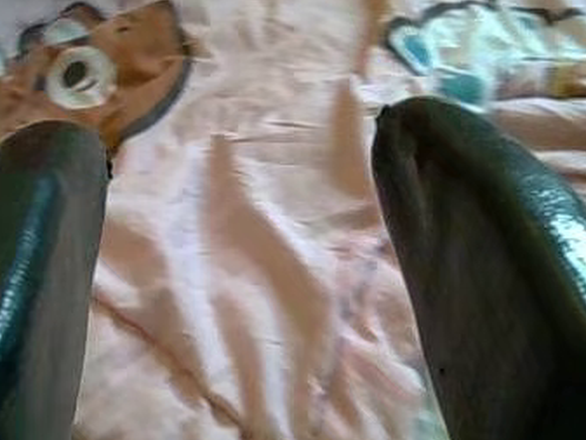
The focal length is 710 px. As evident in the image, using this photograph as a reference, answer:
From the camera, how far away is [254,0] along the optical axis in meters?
0.599

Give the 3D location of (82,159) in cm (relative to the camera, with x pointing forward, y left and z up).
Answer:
(8.3, 2.6, 0.7)

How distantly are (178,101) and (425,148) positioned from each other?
0.436 m

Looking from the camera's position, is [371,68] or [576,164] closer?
[576,164]

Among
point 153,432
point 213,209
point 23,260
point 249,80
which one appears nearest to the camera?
point 23,260

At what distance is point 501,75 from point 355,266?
217mm

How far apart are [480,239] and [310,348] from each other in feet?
0.910

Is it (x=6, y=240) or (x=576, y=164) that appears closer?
(x=6, y=240)

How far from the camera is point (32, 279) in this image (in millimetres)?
60

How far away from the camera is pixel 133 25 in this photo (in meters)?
0.558

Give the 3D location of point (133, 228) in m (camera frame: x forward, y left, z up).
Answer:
(0.360, 0.085, -0.005)

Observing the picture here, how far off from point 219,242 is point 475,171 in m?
0.313

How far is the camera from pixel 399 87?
451 mm

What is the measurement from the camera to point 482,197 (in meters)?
0.071

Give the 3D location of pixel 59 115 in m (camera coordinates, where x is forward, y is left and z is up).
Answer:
(0.492, 0.170, 0.075)

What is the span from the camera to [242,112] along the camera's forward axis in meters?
0.490

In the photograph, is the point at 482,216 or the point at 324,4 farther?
the point at 324,4

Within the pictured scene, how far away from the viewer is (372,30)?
1.877 feet

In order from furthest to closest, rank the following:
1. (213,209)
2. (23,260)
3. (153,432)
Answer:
1. (213,209)
2. (153,432)
3. (23,260)

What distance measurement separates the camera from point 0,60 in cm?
51.2

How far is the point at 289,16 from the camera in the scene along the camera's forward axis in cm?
58.8

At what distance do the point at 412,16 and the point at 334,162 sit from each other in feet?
0.736

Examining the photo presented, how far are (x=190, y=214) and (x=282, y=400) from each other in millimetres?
122
